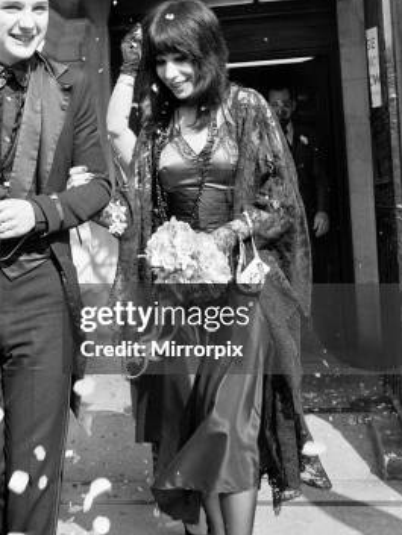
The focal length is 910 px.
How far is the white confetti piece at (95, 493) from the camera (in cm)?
400.0
